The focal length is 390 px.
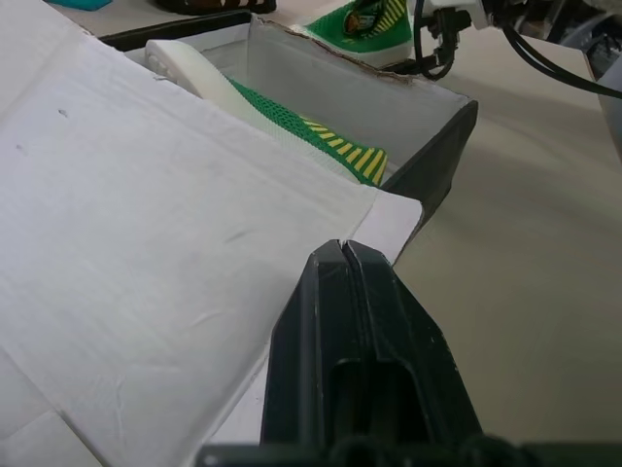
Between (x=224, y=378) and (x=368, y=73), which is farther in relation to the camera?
(x=368, y=73)

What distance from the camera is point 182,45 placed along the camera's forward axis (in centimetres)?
15.5

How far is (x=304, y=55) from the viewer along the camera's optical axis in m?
0.235

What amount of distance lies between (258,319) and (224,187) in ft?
0.144

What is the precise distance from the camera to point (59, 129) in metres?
0.134

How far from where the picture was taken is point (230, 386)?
88mm

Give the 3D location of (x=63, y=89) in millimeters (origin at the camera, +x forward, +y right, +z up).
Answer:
(141, -92, 54)

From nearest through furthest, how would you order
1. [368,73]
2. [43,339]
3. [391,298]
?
[391,298], [43,339], [368,73]

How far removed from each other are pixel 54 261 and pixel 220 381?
6.1 cm

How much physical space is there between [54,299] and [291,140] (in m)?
0.082

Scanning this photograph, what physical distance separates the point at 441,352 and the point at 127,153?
11.4 centimetres

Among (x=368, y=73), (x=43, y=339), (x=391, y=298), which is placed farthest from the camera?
(x=368, y=73)

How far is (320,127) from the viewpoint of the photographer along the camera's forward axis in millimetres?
175

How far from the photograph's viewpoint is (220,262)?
105mm

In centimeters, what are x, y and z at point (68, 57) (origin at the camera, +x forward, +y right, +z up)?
(14.5, -9.3, 6.8)

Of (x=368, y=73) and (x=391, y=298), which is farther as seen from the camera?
(x=368, y=73)

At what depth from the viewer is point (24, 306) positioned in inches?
4.01

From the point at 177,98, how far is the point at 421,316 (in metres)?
0.110

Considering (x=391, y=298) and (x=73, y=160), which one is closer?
(x=391, y=298)

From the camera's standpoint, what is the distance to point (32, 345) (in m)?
0.098

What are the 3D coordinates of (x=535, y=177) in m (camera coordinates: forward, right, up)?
(0.281, 0.166, 0.043)

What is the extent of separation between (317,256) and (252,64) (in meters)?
0.213

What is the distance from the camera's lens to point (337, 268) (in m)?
0.077
